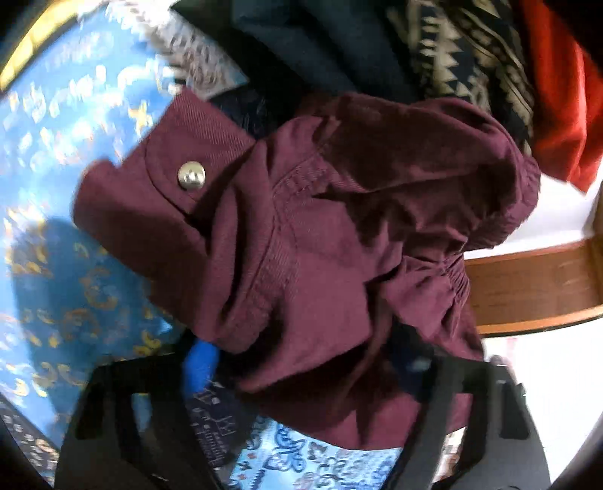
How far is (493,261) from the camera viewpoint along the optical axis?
5.554ft

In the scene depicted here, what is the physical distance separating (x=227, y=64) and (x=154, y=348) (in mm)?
164

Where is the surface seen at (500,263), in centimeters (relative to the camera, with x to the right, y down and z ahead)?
(190.9, 19.5, 161.8)

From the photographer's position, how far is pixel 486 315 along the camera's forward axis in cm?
149.4

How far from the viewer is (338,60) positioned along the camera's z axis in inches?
3.97

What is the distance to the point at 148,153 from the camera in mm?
84

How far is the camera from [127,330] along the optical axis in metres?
0.075

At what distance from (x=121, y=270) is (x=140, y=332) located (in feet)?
0.095

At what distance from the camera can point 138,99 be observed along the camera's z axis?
7.3 centimetres

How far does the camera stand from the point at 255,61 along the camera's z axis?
0.122m

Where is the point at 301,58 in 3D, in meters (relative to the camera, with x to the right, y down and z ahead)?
(0.000, -0.110, 0.106)

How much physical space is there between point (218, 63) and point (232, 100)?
0.027 meters

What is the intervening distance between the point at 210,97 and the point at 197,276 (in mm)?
100

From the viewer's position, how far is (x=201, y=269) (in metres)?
0.076

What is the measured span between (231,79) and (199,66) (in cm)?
2.5

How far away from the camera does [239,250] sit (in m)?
0.083

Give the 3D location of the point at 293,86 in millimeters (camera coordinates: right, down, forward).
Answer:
(-7, -112, 139)
